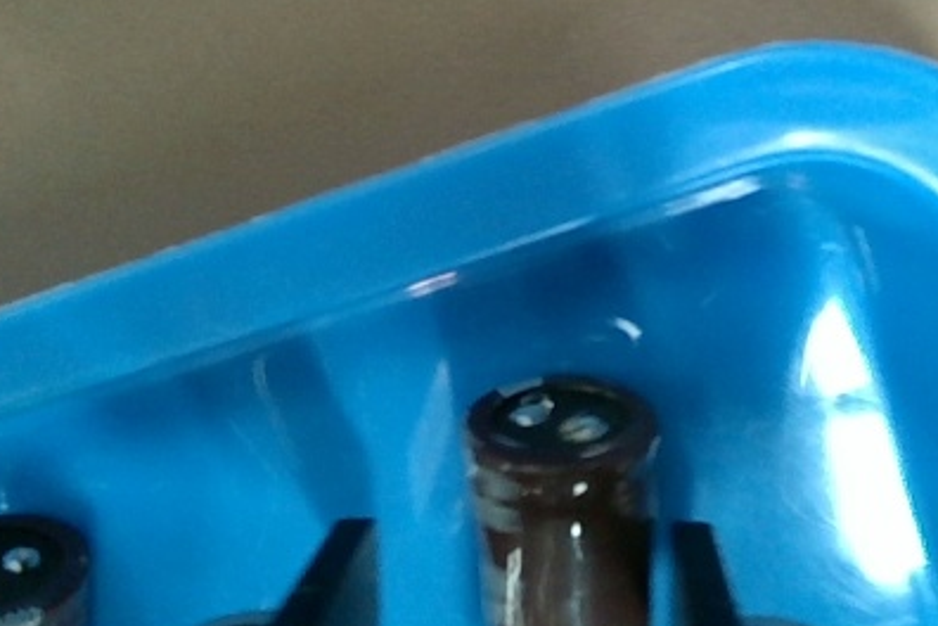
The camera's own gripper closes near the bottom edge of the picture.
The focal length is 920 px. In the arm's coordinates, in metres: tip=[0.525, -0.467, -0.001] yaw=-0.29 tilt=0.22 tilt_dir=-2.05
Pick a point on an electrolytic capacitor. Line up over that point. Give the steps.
Electrolytic capacitor: at (560, 591)
Where the gripper would land: (520, 601)
Offset right in the image: about 0.010 m
Offset up in the image: about 0.021 m
Image right, in the arm's axes = (cos(yaw), sin(yaw)) = (cos(-0.29), sin(-0.29)) = (0.958, -0.286)
Image up, in the arm's axes = (-sin(yaw), cos(yaw)) = (0.286, 0.958)
Move = offset right * image right + offset up * image up = 0.010 * (0.958, -0.286) + 0.021 * (0.286, 0.958) = (0.016, 0.017) m
Target = tip + move = (0.525, -0.467) + (0.016, 0.017) = (0.541, -0.450) m
Length of the move = sqrt(0.016^2 + 0.017^2) = 0.023 m
Lined up already (within 0.02 m)? 0.023 >= 0.02, so no
